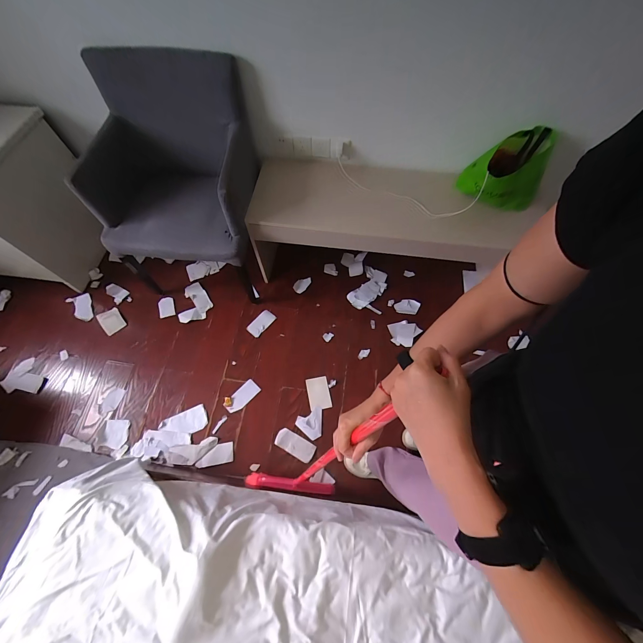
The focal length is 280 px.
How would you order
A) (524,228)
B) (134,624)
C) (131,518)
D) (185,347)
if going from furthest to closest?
(185,347) > (524,228) > (131,518) > (134,624)

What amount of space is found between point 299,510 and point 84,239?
5.722ft

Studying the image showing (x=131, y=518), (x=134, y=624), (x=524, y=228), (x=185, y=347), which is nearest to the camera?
(x=134, y=624)

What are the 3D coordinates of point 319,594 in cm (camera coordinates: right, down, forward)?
(-0.4, 65.4, 67.6)

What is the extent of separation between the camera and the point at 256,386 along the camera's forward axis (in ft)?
4.44

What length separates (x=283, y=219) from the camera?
1.16 metres

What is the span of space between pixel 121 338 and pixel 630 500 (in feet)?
6.18

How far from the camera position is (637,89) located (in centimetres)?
97.0

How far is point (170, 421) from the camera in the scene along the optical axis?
4.197 feet

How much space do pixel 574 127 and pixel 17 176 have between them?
2230mm

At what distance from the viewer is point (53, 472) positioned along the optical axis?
1198 millimetres

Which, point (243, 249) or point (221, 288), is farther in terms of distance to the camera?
point (221, 288)

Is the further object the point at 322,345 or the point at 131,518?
the point at 322,345

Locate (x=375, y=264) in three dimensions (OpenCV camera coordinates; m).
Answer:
(0.309, -0.325, 1.609)

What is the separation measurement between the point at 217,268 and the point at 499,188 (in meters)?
1.40

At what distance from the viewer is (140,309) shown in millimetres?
1543

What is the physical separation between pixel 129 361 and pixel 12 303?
33.84 inches

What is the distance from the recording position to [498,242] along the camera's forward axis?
122.3 centimetres

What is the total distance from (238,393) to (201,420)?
7.70 inches

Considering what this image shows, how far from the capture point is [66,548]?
0.72 m

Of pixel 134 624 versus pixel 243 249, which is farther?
pixel 243 249

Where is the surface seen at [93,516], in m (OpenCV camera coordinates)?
(-0.605, 0.519, 0.750)

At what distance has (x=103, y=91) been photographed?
114.7cm
